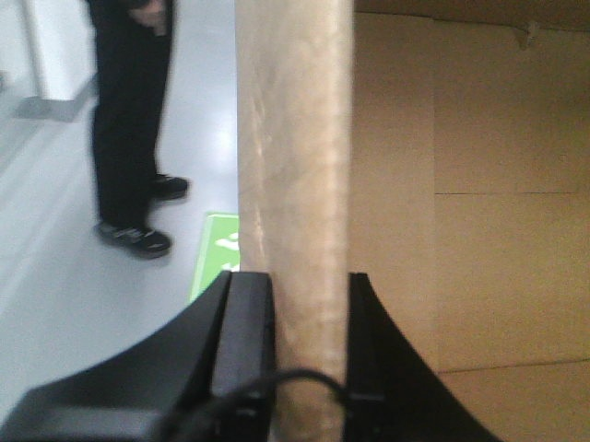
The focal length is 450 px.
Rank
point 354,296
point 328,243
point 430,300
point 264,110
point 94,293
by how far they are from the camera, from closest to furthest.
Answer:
point 328,243
point 354,296
point 264,110
point 430,300
point 94,293

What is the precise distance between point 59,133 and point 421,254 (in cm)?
204.1

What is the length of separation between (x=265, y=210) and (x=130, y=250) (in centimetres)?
152.8

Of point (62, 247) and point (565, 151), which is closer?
point (565, 151)

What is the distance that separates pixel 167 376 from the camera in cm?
6.8

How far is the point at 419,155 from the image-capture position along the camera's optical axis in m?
0.33

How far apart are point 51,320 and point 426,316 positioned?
1.26 m

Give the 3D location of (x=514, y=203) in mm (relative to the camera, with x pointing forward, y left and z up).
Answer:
(351, -177, -2)

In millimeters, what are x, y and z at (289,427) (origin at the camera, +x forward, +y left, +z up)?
(82, -1, -41)

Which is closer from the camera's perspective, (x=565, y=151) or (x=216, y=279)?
(x=216, y=279)

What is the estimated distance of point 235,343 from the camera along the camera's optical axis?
0.278ft

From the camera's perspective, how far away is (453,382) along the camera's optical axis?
1.058ft

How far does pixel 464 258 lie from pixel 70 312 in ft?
4.14

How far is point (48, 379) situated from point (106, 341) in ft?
0.53

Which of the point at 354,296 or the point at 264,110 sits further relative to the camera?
the point at 264,110

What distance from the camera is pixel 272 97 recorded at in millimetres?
116

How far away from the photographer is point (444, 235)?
1.095 feet

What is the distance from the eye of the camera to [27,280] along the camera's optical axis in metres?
1.40

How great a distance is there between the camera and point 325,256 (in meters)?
0.08

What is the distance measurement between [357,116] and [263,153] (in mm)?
195

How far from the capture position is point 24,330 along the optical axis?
125.9 centimetres

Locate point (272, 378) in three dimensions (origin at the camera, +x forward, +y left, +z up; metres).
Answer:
(0.074, 0.002, -0.029)

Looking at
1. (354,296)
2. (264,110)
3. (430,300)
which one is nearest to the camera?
(354,296)
